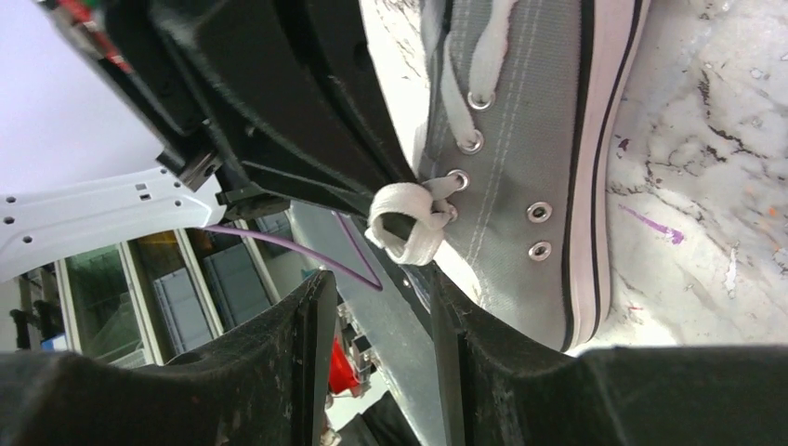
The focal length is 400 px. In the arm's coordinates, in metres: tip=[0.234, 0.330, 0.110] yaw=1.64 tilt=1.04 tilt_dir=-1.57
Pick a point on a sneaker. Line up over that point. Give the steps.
Sneaker: at (529, 58)
Where the gripper would land: (473, 232)
Gap right in the picture ≈ -0.003 m
Gap up in the picture ≈ 0.067 m
Picture right, in the arm's axes = (cos(yaw), sin(yaw)) = (cos(1.64), sin(1.64)) = (-0.069, 0.998)
Picture up, in the arm's axes = (-sin(yaw), cos(yaw)) = (-0.998, -0.069)
Move = gap right × picture right + gap up × picture up = -0.003 × (-0.069, 0.998) + 0.067 × (-0.998, -0.069) = (-0.067, -0.008) m
New position = tip + move = (0.234, 0.330) + (-0.067, -0.008) = (0.167, 0.322) m
Distance to move = √((-0.067)² + (-0.008)²) = 0.067 m
Lined up before the move (within 0.02 m)? 0.067 ≥ 0.02, so no
